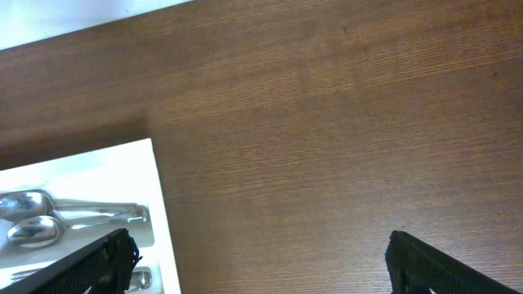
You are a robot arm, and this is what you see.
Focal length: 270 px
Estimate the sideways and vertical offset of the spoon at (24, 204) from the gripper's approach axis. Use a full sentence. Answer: Aligning the claw with the spoon at (24, 204) in the gripper's frame takes 29.8 centimeters left and 13.5 centimeters down.
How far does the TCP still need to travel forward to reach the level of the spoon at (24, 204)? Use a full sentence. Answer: To be level with the spoon at (24, 204), the gripper must still advance 19.8 centimeters.
